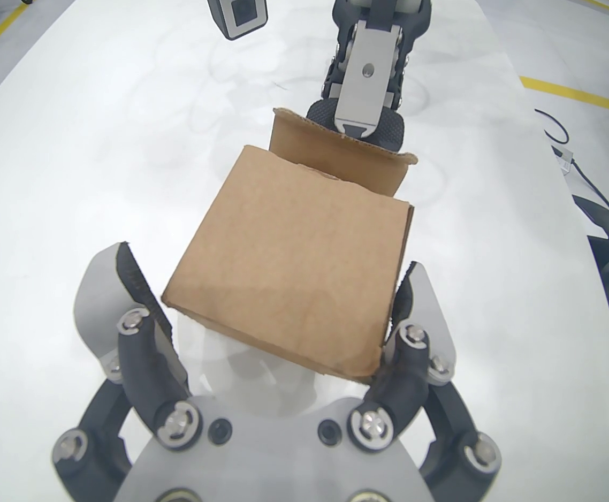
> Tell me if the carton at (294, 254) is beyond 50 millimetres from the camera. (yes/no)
yes
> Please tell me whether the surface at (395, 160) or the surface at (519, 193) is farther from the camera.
the surface at (519, 193)
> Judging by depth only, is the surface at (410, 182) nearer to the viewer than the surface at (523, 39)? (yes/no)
yes
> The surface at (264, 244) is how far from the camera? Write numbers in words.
one hundred millimetres
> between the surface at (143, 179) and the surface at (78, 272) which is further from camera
the surface at (143, 179)
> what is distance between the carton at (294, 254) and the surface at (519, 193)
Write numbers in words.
two hundred fifty-five millimetres
